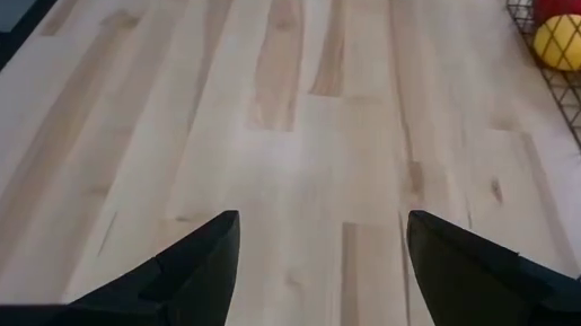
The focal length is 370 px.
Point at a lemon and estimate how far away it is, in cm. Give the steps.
Position in the image: (569, 41)
Edges: (569, 15), (569, 70)
Span in the image = 70 - 15 = 55 px
Actual span ~ 5.5 cm
Distance from the camera = focal length * actual span / span in the image = 370 * 5.5 / 55 = 37.0 cm
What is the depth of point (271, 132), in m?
0.319
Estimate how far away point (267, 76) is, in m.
0.357
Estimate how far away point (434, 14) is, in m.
0.437
